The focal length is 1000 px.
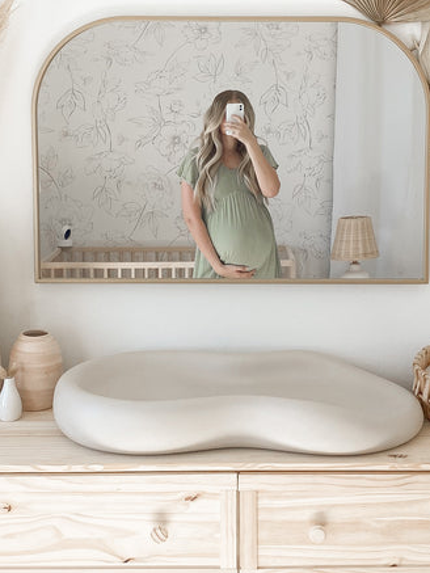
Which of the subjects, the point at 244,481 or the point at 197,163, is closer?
the point at 244,481

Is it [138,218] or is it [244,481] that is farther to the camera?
[138,218]

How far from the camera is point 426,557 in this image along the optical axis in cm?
182

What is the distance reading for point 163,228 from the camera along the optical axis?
6.97 ft

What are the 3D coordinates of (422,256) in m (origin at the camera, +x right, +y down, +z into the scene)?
(0.44, -0.06, 2.12)

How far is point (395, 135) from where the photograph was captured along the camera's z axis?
2086 mm

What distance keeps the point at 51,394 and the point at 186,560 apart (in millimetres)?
463

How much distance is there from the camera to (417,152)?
209 cm

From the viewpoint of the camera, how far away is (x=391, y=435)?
1.81 meters

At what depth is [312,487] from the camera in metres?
1.79

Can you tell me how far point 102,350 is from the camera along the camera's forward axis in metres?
2.21

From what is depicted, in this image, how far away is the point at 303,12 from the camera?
6.76 ft

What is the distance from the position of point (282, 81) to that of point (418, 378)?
2.18 ft

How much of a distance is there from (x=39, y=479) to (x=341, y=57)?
1.03 metres

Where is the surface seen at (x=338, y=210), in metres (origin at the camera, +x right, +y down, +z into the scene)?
(0.26, -0.16, 2.11)

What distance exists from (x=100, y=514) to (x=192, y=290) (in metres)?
0.56

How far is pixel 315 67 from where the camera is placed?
206cm

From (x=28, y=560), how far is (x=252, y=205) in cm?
83

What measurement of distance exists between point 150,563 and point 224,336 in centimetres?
55

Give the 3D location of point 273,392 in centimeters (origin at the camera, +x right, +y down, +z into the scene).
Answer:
(12, 21, 199)
